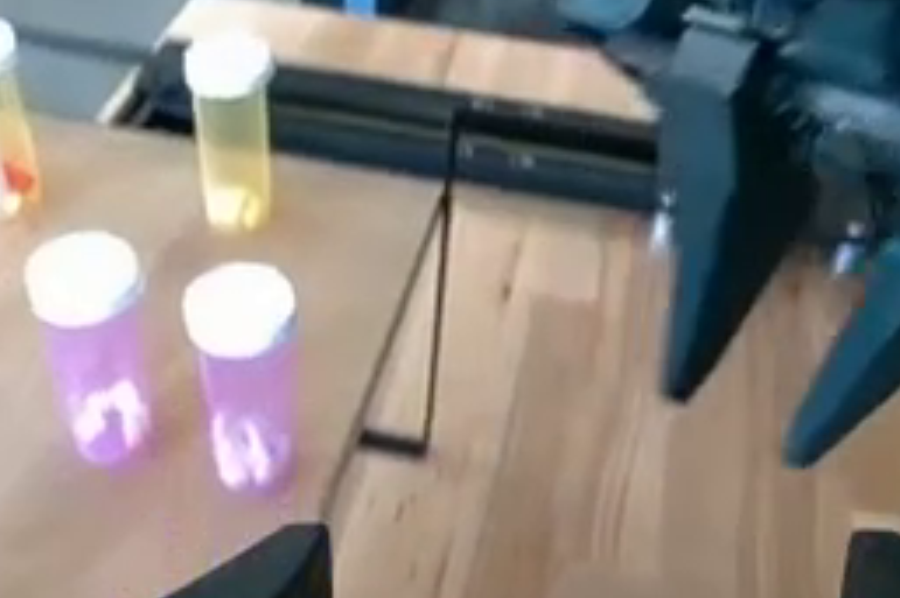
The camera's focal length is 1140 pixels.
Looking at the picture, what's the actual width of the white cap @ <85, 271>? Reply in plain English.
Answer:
1.0 inches or so.
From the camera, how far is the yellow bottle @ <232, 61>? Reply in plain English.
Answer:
Roughly 14.1 inches.
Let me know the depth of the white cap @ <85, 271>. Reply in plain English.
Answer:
About 11.0 inches.
